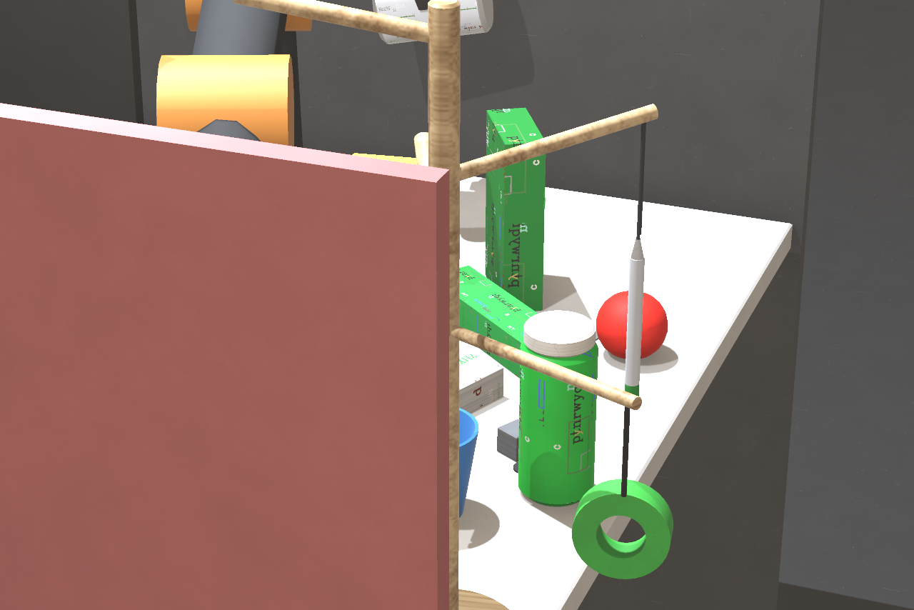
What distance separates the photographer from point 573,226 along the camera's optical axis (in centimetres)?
226.6

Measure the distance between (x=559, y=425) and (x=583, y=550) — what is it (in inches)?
12.51

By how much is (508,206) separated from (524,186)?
0.02 meters

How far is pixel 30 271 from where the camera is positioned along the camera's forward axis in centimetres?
132.9

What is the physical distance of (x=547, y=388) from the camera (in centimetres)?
171.5

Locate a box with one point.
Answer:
(515, 209)

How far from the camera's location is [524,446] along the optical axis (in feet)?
5.75

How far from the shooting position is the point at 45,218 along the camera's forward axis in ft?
4.29

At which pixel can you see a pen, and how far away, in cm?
(635, 318), 154.0 cm

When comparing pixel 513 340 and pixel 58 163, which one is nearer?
pixel 58 163

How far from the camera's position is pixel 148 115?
2.51m

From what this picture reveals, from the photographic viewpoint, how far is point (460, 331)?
146.4 centimetres

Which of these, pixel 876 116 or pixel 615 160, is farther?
pixel 876 116

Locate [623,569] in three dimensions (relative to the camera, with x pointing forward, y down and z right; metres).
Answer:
(1.417, 0.170, 0.107)

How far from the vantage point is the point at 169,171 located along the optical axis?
126.2 cm

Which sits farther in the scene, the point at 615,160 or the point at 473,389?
the point at 615,160

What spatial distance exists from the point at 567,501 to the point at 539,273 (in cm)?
36.3

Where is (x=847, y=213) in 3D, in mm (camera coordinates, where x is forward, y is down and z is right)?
(3823, -158, 678)

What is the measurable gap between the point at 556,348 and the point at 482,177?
711 millimetres
